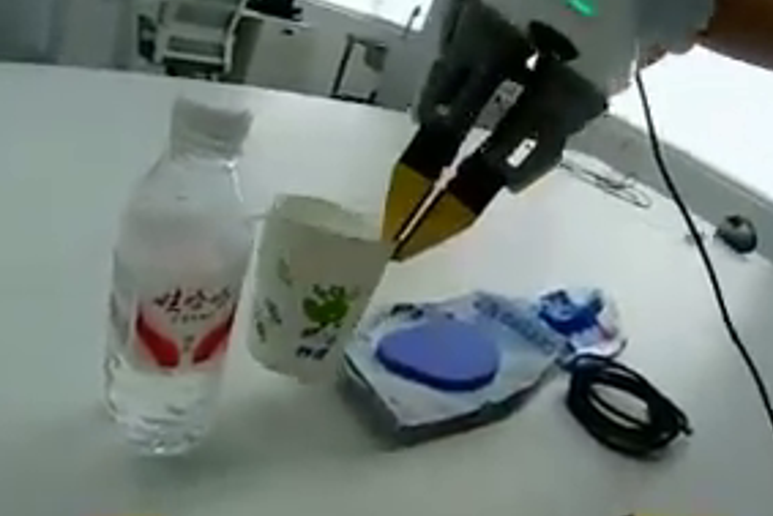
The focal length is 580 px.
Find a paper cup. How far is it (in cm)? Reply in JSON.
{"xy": [320, 252], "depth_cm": 26.2}
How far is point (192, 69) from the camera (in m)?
3.15
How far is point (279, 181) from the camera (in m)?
0.67
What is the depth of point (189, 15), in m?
2.97
